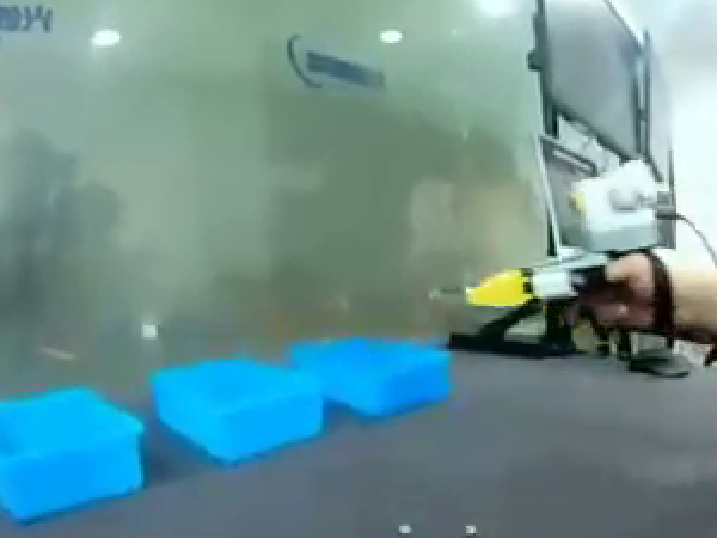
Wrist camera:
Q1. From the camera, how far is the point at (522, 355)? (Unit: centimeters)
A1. 79.4

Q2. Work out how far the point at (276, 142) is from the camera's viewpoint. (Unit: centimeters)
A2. 82.0

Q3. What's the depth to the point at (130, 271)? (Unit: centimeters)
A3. 65.1

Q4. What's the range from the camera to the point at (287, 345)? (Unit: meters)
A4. 0.841

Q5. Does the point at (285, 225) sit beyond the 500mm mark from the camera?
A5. yes

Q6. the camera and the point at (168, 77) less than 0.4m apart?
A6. no

